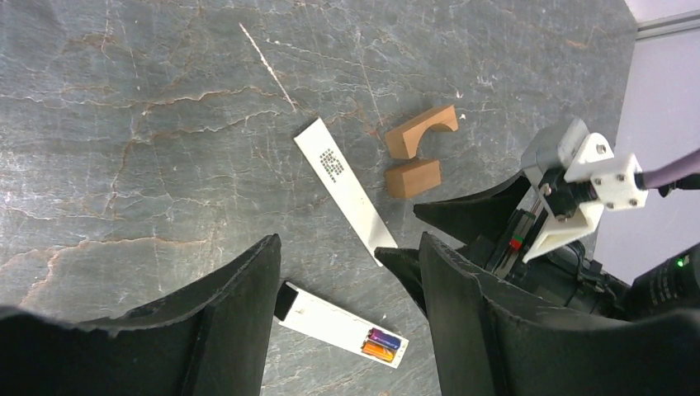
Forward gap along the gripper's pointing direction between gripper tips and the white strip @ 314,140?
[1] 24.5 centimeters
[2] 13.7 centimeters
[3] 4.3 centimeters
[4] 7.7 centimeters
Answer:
2
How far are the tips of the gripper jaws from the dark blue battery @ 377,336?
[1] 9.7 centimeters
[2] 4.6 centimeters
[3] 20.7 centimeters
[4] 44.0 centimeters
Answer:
3
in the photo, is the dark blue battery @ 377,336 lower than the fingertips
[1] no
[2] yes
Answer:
2
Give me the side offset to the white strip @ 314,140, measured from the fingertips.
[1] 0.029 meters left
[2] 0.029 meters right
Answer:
1
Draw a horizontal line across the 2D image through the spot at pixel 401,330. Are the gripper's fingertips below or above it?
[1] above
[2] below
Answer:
1
